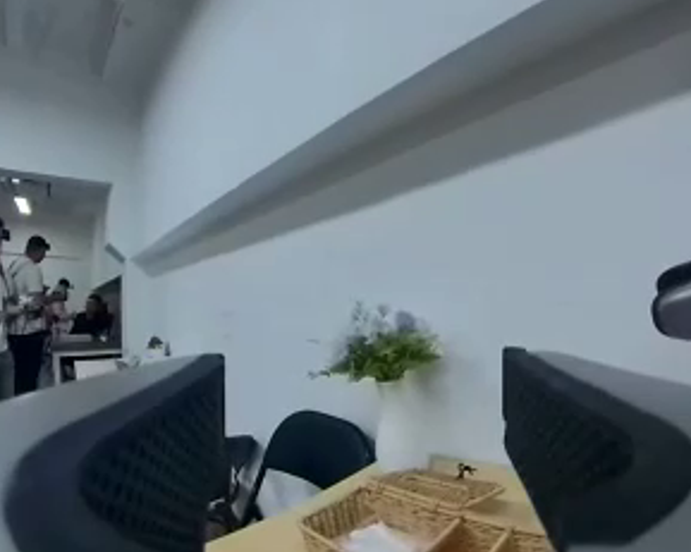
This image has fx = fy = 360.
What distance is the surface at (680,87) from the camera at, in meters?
0.365

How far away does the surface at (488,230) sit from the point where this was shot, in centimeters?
64.6

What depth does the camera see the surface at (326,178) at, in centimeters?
99.6

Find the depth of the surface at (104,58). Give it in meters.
2.317

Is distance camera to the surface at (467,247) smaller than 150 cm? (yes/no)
yes

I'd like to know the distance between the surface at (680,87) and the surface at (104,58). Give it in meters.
3.538

